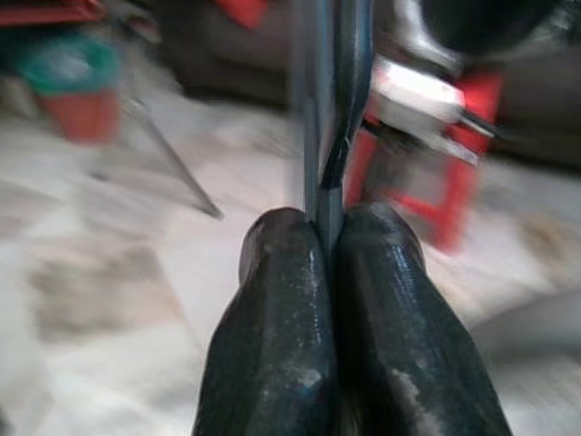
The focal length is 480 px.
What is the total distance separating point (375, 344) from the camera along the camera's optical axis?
0.203 ft

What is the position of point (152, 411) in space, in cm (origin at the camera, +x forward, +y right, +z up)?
(94.9, -27.0, -37.9)

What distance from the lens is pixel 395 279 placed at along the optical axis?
0.067 m

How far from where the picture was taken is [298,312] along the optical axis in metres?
0.062

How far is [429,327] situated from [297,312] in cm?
1.7

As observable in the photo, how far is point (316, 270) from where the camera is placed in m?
0.071

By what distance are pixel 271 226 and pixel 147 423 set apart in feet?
3.211

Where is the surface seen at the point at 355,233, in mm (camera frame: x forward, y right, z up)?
(78, 11, -3)

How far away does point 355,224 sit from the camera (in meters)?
0.080

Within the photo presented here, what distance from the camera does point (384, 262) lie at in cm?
7.1

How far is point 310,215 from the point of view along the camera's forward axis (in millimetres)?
85

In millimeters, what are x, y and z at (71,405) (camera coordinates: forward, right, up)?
(953, -432, -370)

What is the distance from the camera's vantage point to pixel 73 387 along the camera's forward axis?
0.974 meters

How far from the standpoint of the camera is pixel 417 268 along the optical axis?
0.234 feet
